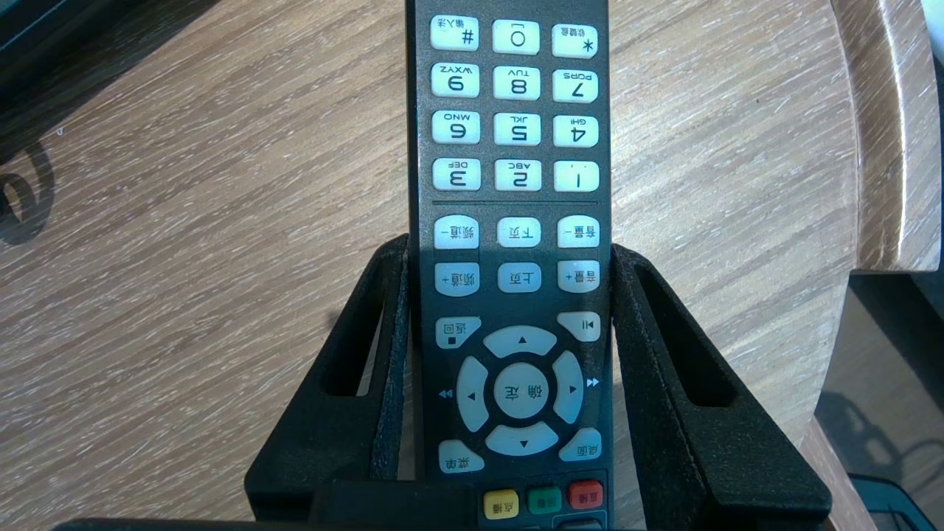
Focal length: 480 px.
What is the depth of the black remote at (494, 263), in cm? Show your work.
Real size ~ 5.6 cm
Edge pixels: (410, 265), (608, 262)
Size in the image = sqrt((608 - 410)**2 + (265 - 262)**2) = 198 px
Distance from the camera = focal length * real size / size in the image = 480 * 5.6 / 198 = 13.6 cm
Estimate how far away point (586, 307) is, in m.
0.134
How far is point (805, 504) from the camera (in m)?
0.067
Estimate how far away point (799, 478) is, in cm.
7.3
